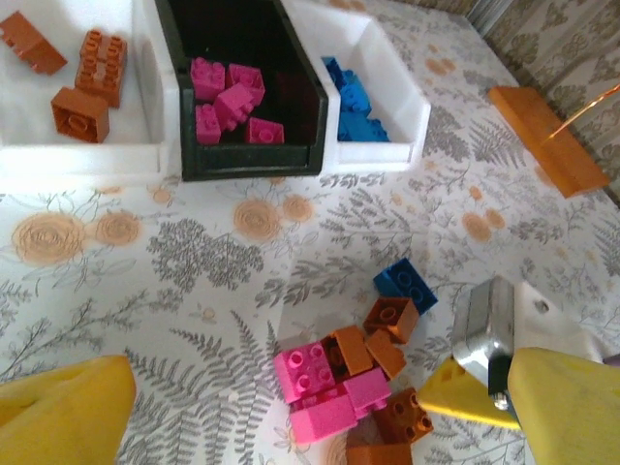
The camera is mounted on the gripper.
Prompt: quick one: does the pink brick located at 302,367 move right or left to get to the blue brick located at 399,280?
Response: Right.

Prompt: Given a maximum jaw aperture of 0.01 metres, is the pink brick located at 302,367 too wide to be grasped between the jaws? Write 1 for yes and 0 for no.
Response: 1

Prompt: Which 3D move takes the orange brick located at 388,356 to the blue brick located at 399,280, stated as camera left/right, up/down and forward/back distances?
Response: 0.021 metres right; 0.047 metres up; 0.060 metres forward.

Prompt: To put the pink brick located at 302,367 at the blue brick located at 399,280, which way in the frame must it move? Answer with up or down.
Response: Up.

